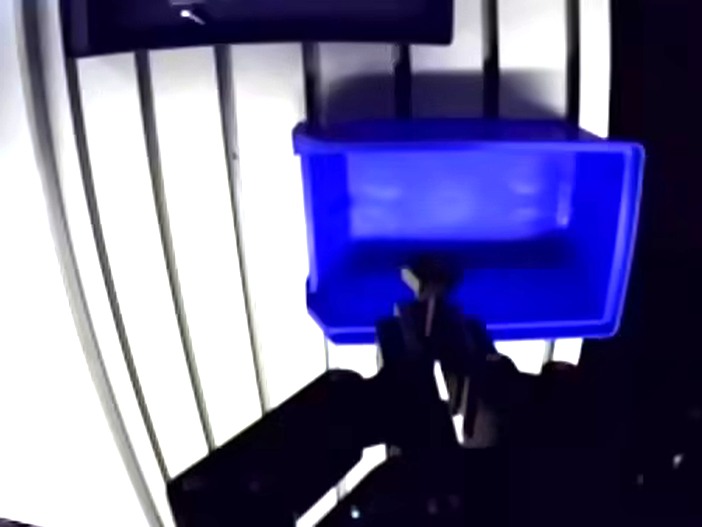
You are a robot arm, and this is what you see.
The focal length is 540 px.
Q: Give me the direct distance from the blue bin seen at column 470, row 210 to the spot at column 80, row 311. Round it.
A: around 0.27 metres
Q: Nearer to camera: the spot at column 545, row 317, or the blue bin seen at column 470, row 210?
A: the spot at column 545, row 317
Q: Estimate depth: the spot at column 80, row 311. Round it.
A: around 0.35 metres
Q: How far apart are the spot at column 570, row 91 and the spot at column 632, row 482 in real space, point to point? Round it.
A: around 0.26 metres
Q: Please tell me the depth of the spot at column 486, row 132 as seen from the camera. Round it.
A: around 0.24 metres
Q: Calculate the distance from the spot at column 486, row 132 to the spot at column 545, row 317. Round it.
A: around 0.10 metres
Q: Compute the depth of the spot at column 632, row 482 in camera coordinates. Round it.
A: around 0.09 metres
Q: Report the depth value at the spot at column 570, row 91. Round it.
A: around 0.29 metres
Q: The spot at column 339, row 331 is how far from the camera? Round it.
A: around 0.27 metres
